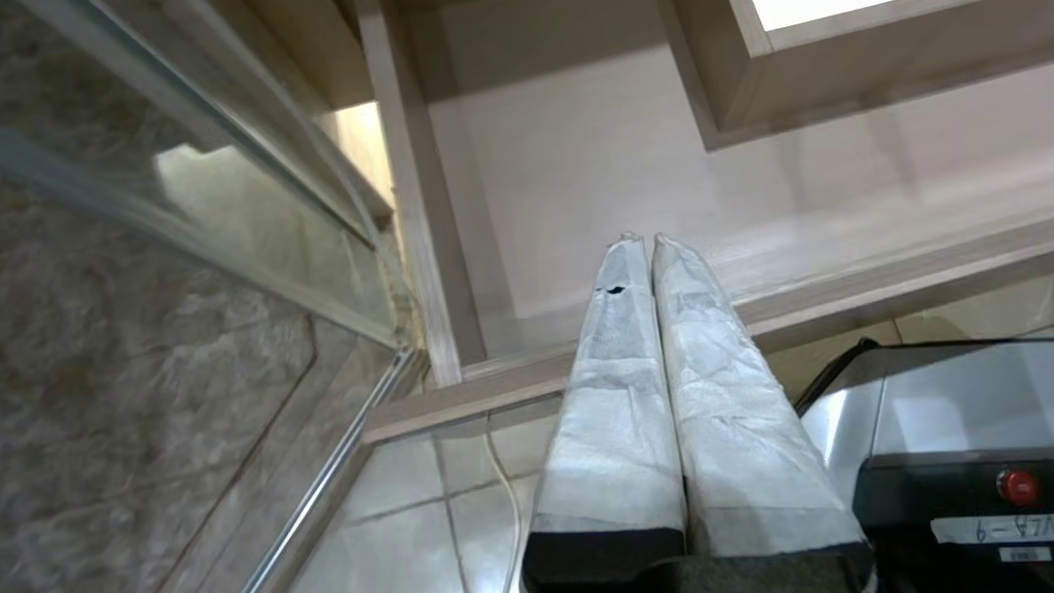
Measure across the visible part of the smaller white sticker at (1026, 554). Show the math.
Actual span ≈ 4.2 cm
Edges: (1000, 555), (1050, 554)
Span in pixels = √((1050 − 1000)² + (555 − 554)²) = 50 px
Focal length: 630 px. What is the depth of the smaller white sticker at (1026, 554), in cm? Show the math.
Depth = focal length × actual span / span in pixels = 630 × 4.2 / 50 = 52.9 cm
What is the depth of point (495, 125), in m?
0.561
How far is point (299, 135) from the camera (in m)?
0.552
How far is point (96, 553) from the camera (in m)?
0.688
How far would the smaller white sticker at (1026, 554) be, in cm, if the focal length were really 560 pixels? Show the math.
Depth = focal length × actual span / span in pixels = 560 × 4.2 / 50 = 47.0 cm
